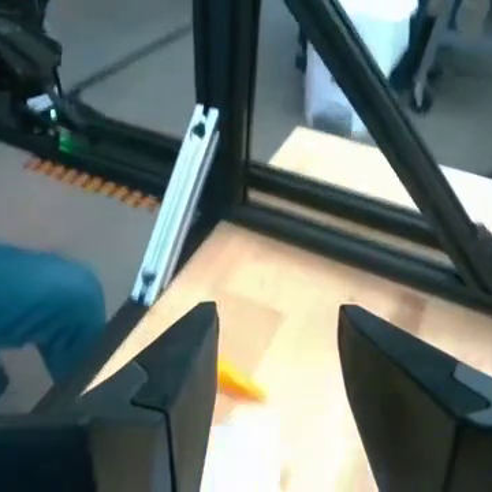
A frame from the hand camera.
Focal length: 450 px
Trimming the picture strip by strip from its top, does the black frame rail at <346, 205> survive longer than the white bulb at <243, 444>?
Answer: no
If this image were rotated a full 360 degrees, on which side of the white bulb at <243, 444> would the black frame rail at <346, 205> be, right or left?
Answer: right
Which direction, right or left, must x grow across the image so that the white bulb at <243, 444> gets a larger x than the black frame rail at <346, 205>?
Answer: left
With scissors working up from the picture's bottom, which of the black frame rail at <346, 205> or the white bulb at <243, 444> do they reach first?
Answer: the white bulb
